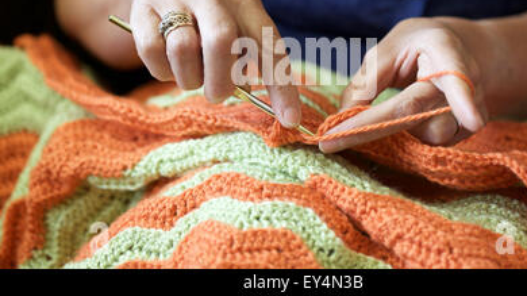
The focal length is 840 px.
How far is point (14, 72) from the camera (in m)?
0.63
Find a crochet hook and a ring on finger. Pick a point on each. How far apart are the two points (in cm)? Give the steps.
Crochet hook: pixel (238, 91), depth ≈ 49.3 cm
Ring on finger: pixel (174, 22), depth ≈ 48.1 cm
Difference in the image plane ≈ 5.3 cm
Depth difference = 49.3 - 48.1 = 1.2 cm
Distance = √(difference in the image plane² + depth difference²) = √(5.3² + 1.2²) = 5.4 cm
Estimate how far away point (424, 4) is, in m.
0.65
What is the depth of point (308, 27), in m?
0.68
